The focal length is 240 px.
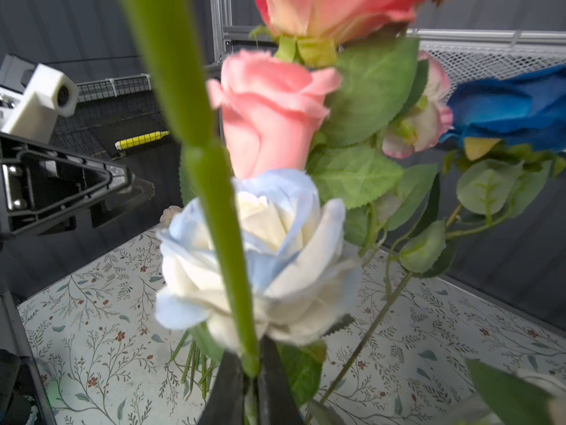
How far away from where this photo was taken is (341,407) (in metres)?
0.415

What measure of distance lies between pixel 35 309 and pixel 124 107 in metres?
0.483

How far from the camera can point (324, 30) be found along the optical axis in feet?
0.349

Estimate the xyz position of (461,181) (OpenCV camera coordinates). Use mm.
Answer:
(112, -19, 168)

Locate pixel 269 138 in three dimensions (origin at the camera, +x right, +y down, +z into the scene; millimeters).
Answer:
(-6, -29, 98)

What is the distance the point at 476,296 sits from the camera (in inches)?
24.16

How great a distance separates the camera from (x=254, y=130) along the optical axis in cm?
9.9

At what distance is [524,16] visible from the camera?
0.414 metres

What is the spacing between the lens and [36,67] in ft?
0.579

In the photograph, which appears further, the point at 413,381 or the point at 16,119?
the point at 413,381

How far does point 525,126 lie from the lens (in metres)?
0.143

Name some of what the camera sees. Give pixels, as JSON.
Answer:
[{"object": "rose stem", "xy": [219, 227]}]

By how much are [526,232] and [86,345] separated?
90.0 cm

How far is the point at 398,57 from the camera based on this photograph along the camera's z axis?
11.5cm

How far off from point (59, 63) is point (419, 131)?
654mm

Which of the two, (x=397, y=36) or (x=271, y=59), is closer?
(x=271, y=59)

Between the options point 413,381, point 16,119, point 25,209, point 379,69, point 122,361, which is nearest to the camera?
point 379,69
